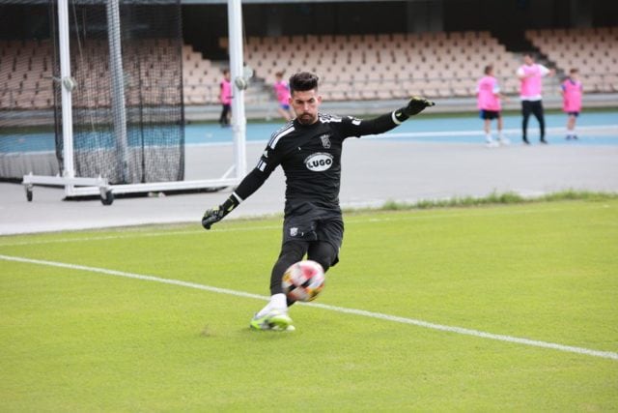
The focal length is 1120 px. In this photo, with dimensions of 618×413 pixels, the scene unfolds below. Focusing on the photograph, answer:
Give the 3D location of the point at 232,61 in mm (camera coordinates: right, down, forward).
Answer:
(-1230, -2320, 17922)

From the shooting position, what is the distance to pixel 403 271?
10.6 m

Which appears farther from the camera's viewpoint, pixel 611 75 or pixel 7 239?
pixel 611 75

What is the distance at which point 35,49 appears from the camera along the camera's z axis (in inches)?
756

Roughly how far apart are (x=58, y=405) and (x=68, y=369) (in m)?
0.85

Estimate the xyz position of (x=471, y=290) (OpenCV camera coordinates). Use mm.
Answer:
(1382, 713, 9500)

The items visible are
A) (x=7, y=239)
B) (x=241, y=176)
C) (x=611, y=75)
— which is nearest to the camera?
(x=7, y=239)

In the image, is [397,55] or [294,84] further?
[397,55]

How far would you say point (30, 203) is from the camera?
57.6ft

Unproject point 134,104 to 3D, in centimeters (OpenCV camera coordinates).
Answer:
(-279, -162, 1792)

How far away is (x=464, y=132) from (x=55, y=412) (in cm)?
2885

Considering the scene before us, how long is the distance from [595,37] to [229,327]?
48193mm

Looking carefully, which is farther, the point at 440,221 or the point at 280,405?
the point at 440,221

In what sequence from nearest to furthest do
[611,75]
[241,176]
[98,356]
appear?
[98,356], [241,176], [611,75]

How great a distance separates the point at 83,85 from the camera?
18109 mm

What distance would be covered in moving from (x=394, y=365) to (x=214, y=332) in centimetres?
164

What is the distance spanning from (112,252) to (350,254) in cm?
262

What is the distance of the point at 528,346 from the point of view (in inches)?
287

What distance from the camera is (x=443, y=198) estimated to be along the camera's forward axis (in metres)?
16.6

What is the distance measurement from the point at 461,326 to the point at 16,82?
45.5 feet

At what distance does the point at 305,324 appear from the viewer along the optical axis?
8.23 metres

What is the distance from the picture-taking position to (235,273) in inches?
422

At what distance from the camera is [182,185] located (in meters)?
17.9
